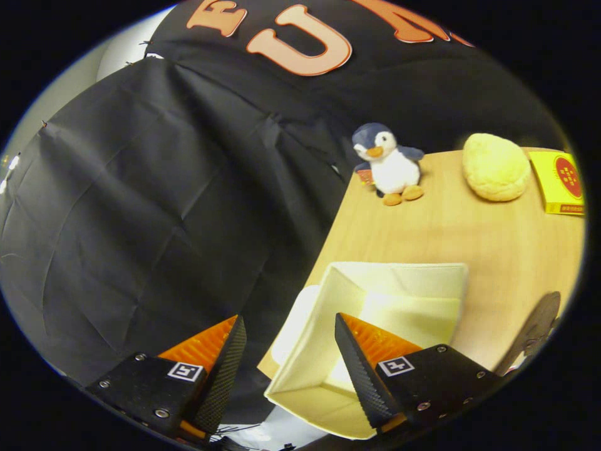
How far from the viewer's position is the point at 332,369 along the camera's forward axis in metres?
0.292

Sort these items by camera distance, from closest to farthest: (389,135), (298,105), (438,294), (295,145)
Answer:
(438,294) → (389,135) → (298,105) → (295,145)

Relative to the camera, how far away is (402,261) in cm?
39.9

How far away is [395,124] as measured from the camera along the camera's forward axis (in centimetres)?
56.0

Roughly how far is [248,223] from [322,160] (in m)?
0.452

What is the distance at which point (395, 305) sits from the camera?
12.20 inches

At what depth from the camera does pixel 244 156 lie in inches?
30.60

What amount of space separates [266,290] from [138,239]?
549 mm

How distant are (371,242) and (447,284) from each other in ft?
0.932

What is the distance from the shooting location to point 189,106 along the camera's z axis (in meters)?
0.621

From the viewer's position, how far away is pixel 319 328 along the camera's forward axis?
0.265 m

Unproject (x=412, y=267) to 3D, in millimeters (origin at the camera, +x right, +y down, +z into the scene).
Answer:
(134, 55, 213)

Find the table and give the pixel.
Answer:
[475,238]

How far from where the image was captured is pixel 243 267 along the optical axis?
0.750 m

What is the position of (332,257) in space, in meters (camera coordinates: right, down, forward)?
(0.092, 0.102, 0.570)

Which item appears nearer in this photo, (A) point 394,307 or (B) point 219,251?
(A) point 394,307

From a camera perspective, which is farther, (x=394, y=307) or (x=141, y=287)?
(x=141, y=287)

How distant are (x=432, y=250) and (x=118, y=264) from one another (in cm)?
88.3
